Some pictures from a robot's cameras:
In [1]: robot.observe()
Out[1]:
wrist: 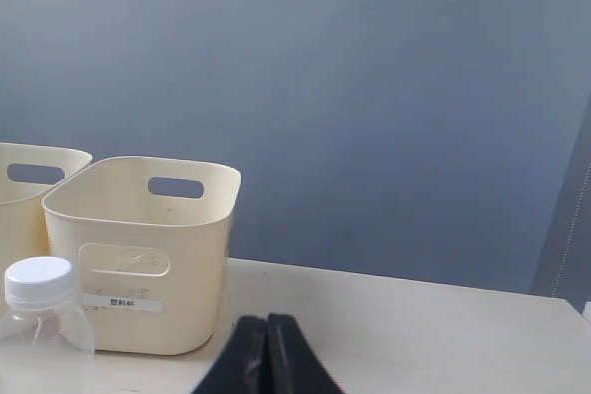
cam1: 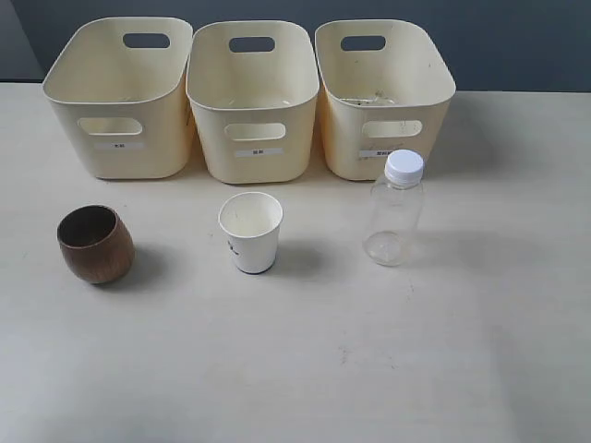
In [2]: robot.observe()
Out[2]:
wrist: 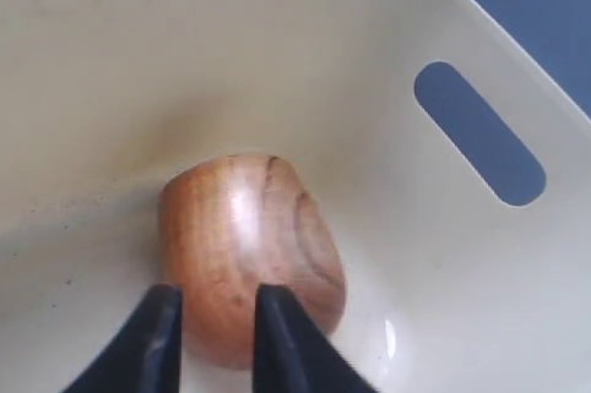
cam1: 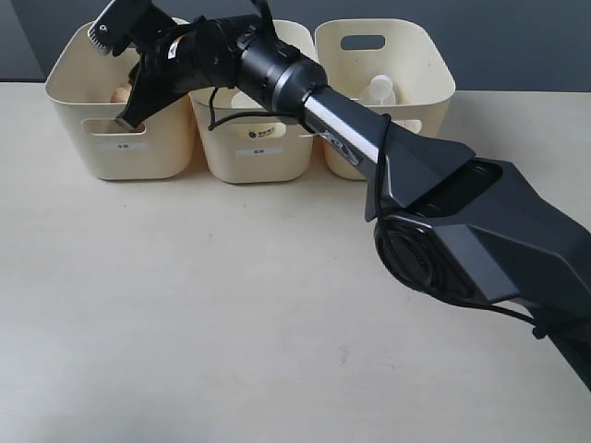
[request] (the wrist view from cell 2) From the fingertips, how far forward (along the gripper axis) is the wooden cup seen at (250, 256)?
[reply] 12.6 centimetres.
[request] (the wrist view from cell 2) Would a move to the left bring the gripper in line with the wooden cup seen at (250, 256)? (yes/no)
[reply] No.
